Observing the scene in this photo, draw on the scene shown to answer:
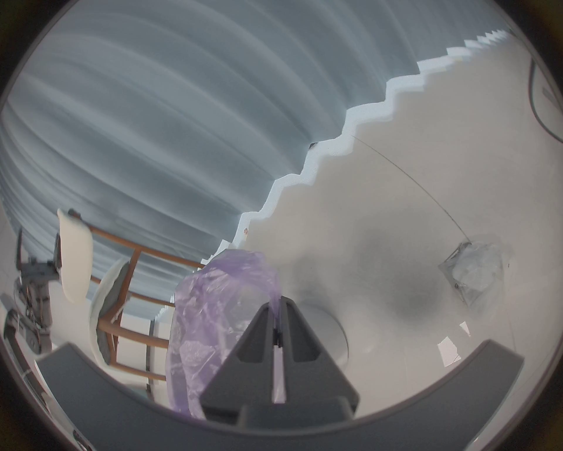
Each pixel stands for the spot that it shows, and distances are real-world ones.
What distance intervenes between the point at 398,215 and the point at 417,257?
0.290ft

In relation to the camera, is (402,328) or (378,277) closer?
(402,328)

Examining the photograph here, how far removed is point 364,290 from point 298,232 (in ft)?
0.773

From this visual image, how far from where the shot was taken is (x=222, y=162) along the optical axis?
0.477 metres

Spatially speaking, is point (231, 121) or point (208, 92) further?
point (231, 121)

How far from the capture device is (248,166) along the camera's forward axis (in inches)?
21.03

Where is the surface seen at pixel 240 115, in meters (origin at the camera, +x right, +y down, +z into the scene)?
(-0.104, -0.284, 0.333)

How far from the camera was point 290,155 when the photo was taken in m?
0.448

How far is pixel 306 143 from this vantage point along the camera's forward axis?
1.620 ft

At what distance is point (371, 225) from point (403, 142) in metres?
0.236

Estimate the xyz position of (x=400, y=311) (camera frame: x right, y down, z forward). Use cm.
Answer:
(18.9, 13.4, 18.0)

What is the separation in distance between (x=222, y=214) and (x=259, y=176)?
0.238 meters

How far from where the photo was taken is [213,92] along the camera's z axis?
0.281 metres

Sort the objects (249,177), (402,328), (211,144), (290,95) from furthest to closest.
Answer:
(249,177), (211,144), (290,95), (402,328)

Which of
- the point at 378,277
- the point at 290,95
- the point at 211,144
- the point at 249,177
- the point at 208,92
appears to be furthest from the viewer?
the point at 249,177

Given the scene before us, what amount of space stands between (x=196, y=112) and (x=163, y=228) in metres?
0.508

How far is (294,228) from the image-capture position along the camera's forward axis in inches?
17.64

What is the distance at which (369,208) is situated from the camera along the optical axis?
29.8 centimetres

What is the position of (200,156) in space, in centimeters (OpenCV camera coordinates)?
(-26.1, -22.4, 43.2)

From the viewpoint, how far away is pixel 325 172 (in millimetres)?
449

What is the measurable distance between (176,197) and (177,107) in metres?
0.324

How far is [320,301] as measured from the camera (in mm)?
291

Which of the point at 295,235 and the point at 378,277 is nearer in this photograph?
the point at 378,277
